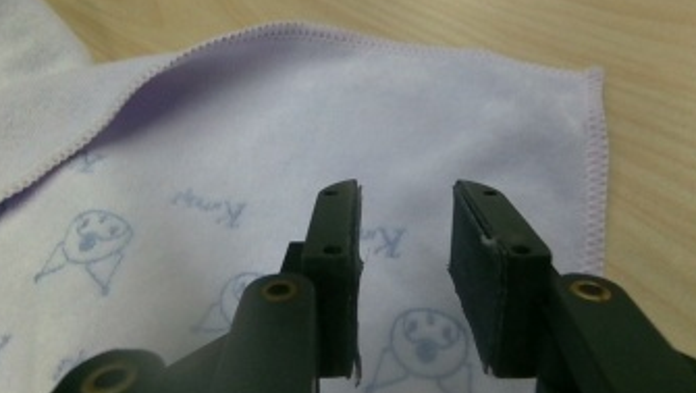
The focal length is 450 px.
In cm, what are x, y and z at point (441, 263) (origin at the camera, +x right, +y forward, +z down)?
(2.6, 12.4, 1.8)

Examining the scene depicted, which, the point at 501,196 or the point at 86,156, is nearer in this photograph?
the point at 501,196

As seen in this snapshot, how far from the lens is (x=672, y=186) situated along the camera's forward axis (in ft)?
0.427

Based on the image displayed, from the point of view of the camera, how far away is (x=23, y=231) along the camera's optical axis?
0.133 metres

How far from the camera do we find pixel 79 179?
143 millimetres

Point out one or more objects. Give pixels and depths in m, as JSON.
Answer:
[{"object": "flat cloth", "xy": [271, 138], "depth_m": 0.163}]

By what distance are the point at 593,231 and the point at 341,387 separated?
0.084 meters

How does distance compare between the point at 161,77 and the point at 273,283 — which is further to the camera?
the point at 161,77

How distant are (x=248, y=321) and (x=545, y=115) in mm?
126

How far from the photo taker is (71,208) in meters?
0.135

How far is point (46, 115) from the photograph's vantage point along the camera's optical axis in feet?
0.541

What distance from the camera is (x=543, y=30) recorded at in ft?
0.557

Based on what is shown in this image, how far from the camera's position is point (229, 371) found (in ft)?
0.179

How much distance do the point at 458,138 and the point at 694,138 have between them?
74mm

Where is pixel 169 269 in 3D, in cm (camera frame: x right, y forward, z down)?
(-4.8, 12.3, 1.9)

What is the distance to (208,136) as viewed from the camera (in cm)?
16.6

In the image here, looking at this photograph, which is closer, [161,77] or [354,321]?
[354,321]
